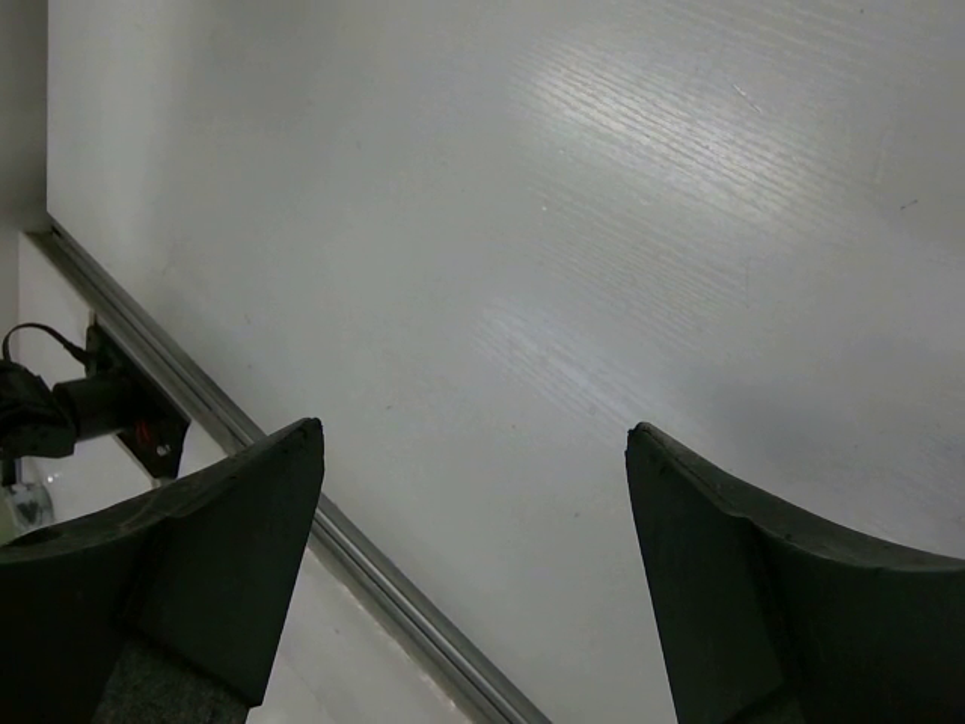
* **end effector advance needed to reach the metal rail near x=433, y=634:** 3.8 cm
* **the metal rail near x=433, y=634 lateral position vs fingertips:** 3.9 cm to the left
